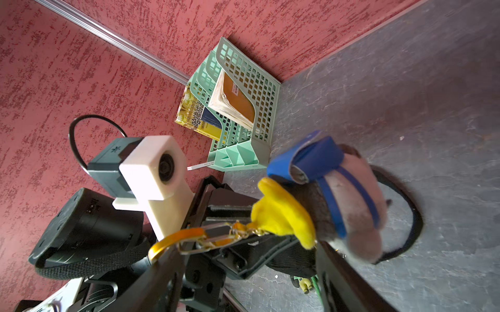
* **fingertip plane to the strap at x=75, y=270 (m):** 0.027
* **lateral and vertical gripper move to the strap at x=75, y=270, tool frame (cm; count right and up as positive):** (-14.6, -6.2)
